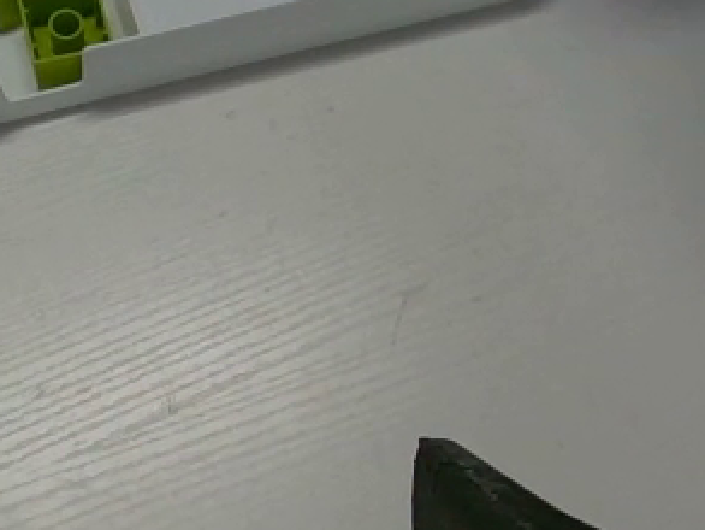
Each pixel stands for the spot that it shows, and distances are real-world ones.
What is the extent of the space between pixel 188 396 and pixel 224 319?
3.3cm

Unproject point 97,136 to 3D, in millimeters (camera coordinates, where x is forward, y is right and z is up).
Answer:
(370, -101, 51)

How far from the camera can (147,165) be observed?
14.58 inches

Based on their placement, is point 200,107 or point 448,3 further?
point 448,3

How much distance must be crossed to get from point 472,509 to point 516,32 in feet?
1.108

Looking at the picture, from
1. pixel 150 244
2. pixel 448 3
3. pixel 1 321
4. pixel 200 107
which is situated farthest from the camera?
pixel 448 3

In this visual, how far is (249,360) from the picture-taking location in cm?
34.9

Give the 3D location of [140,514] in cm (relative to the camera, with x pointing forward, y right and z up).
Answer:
(32.1, -7.4, -8.8)

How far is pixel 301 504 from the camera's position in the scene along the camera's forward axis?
0.334 m

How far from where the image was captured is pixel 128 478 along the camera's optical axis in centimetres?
32.5

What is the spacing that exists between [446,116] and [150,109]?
12.1cm

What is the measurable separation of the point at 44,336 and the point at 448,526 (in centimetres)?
24.6

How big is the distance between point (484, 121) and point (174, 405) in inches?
6.85

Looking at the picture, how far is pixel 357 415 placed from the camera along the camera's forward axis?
35.0 cm

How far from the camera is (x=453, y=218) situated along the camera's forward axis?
38.7 cm

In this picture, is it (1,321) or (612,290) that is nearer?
(1,321)

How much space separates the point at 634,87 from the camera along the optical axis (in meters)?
0.426

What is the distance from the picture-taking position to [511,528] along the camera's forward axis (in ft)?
0.342

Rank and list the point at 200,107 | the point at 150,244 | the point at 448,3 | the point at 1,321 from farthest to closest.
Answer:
1. the point at 448,3
2. the point at 200,107
3. the point at 150,244
4. the point at 1,321

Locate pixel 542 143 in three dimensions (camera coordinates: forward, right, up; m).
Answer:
(0.408, 0.075, 0.048)

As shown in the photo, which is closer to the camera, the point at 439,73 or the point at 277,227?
the point at 277,227

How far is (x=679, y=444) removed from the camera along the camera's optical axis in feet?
1.217

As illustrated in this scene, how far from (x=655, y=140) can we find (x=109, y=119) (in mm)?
224
